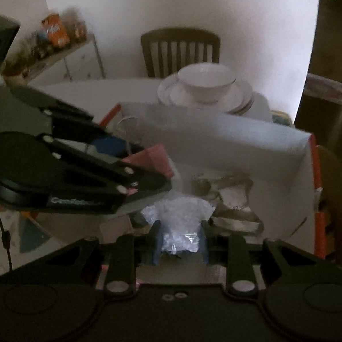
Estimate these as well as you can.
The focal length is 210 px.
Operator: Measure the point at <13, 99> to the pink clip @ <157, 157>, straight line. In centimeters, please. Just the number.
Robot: 14.0
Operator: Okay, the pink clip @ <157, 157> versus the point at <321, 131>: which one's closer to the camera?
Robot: pink clip @ <157, 157>
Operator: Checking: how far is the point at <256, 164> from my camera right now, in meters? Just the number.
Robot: 0.301
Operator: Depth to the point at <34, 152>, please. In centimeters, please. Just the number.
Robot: 10.1
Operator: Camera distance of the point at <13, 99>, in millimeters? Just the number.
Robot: 122
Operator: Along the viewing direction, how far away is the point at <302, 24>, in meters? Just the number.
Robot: 0.741
